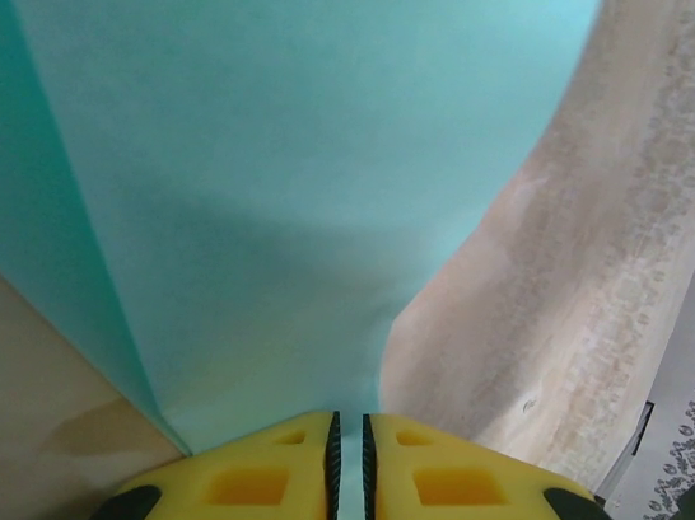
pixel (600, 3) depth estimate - 5.2 inches.
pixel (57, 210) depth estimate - 2.0 inches.
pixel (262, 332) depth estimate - 3.0 inches.
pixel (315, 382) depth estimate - 3.5 inches.
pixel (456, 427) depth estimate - 5.9 inches.
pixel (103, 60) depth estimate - 1.9 inches.
